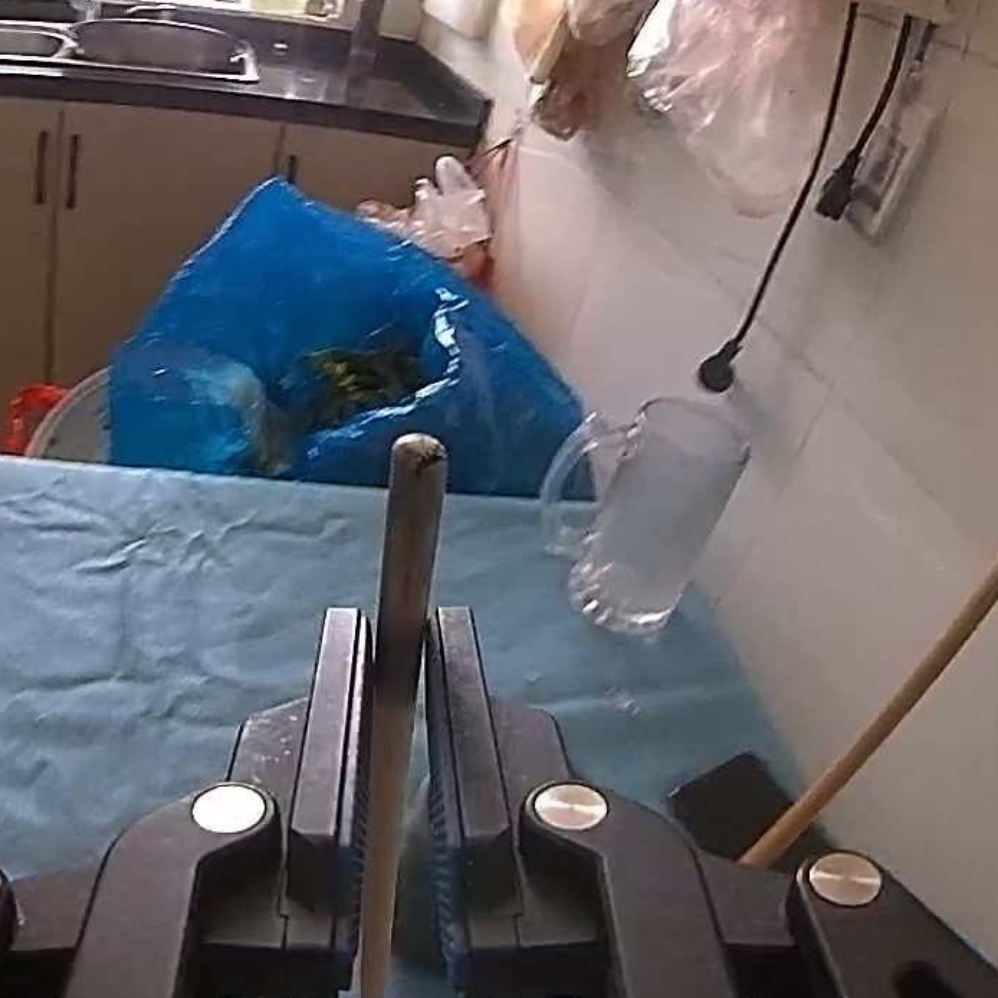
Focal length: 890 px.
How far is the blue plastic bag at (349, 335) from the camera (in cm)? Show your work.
Real size ≈ 38.8 cm
Edge pixels: (145, 319), (536, 350)
Apparent size = √((536 - 145)² + (350 - 319)²) = 392 px
Distance from the camera = focal length × real size / apparent size = 890 × 38.8 / 392 = 88.1 cm
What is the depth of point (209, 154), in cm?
141.6
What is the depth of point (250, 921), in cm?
6.9
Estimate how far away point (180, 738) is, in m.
0.443
